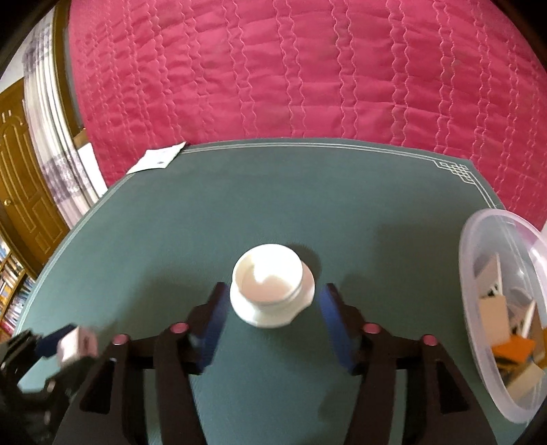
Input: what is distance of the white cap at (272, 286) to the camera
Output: 5.3 in or so.
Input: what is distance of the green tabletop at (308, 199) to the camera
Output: 9.2 in or so.
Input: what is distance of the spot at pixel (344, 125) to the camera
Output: 13.6 in or so.
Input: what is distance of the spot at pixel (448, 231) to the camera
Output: 6.6 in or so.
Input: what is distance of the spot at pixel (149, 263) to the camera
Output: 7.6 in or so.
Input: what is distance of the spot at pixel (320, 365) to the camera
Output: 4.4 in or so.
